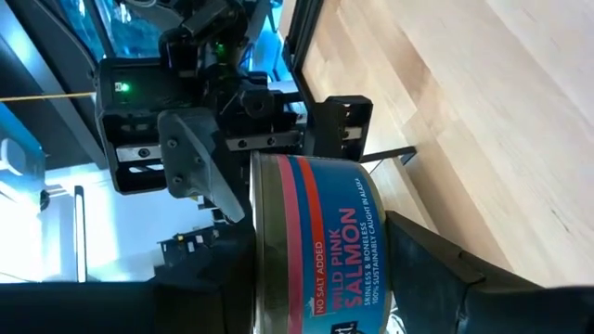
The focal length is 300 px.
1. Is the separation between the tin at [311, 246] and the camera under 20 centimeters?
Yes
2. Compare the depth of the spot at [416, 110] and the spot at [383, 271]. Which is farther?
The spot at [416, 110]
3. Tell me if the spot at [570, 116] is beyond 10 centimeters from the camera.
Yes
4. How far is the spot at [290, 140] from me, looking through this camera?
About 21 centimeters
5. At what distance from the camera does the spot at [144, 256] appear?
About 259 centimeters
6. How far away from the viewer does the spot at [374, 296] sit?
About 9 centimeters
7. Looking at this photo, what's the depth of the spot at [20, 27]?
About 148 centimeters
